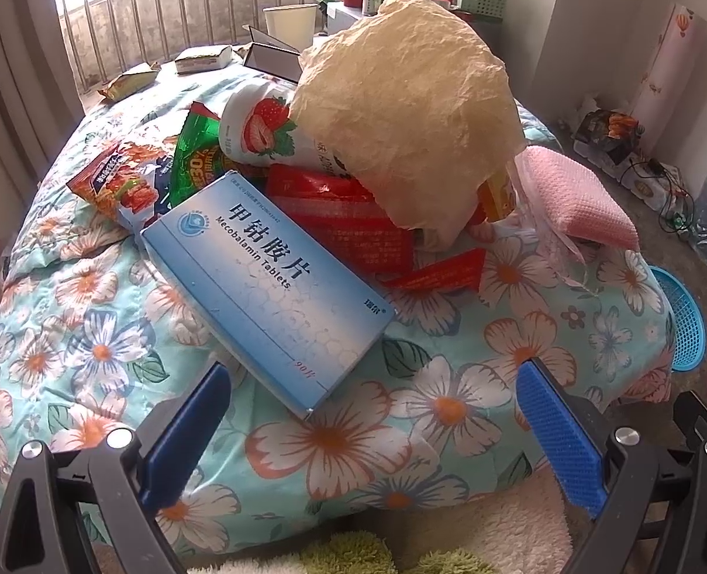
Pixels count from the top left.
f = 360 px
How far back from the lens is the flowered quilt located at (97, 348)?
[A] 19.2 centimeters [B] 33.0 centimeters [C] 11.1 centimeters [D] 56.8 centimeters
A
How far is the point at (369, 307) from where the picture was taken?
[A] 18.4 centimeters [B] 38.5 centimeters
A
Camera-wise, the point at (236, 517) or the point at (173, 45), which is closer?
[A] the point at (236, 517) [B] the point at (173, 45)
A
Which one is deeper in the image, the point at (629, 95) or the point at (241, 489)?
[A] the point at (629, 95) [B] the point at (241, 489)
A
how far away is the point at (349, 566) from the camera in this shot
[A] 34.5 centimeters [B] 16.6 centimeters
B
